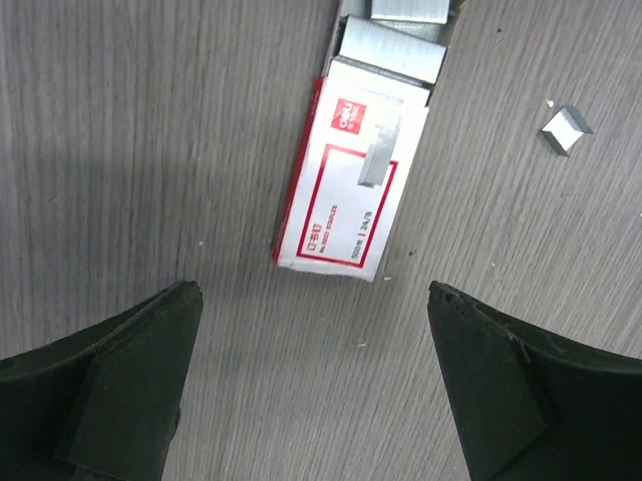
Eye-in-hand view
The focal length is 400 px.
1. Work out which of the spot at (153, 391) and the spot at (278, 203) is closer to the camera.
The spot at (153, 391)
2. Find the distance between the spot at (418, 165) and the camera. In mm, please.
154mm
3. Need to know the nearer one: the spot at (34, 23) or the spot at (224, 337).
The spot at (34, 23)
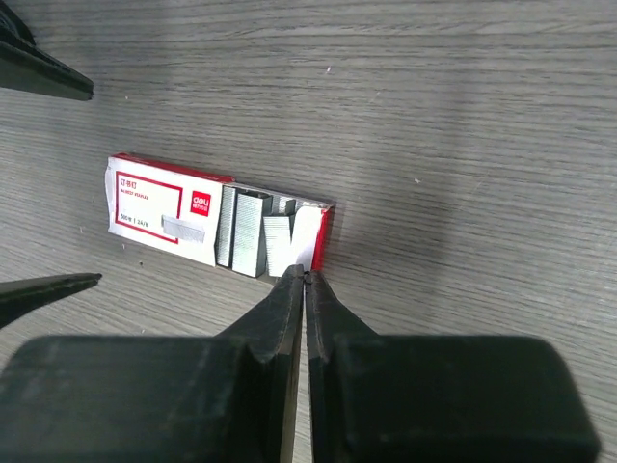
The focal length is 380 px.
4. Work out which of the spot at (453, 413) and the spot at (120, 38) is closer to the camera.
The spot at (453, 413)
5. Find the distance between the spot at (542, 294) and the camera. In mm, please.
127mm
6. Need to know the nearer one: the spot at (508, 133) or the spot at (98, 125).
The spot at (508, 133)
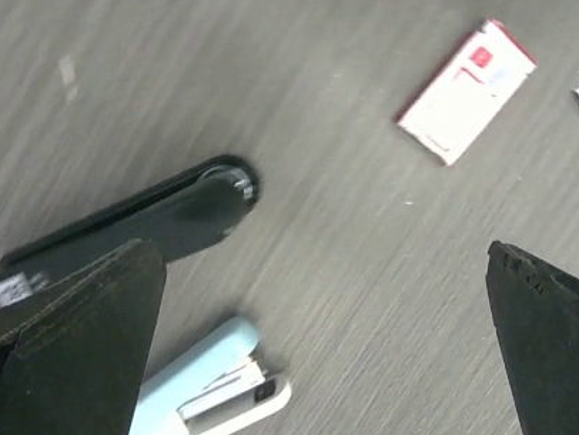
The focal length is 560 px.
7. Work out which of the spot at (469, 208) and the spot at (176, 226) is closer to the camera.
The spot at (176, 226)
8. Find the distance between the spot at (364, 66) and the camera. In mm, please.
309mm
